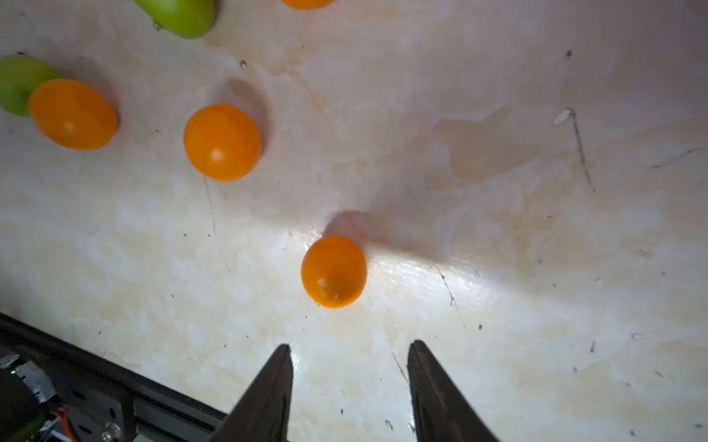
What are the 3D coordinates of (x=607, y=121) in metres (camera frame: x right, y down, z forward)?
(0.099, -0.037, 0.101)

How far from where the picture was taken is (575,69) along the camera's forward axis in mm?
98

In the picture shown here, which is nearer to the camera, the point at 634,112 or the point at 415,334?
the point at 634,112

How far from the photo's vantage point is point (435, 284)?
137mm

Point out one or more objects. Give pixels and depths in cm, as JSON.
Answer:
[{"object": "orange", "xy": [334, 272], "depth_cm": 11.9}]

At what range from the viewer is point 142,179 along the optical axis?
0.521 ft

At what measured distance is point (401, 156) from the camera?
0.122 metres

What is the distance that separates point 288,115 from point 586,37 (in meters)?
0.125

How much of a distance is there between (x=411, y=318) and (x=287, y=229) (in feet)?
0.273

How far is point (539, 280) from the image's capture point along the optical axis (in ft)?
0.410

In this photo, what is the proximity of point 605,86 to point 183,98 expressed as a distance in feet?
0.631

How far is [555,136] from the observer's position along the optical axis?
10.6 cm

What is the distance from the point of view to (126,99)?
145 millimetres

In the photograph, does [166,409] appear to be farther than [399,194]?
Yes

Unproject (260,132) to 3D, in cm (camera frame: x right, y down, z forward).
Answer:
(-4.8, -4.3, 13.4)

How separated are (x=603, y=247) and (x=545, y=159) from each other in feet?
0.148

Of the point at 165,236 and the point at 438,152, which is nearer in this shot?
the point at 438,152

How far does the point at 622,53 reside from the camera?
9.4cm
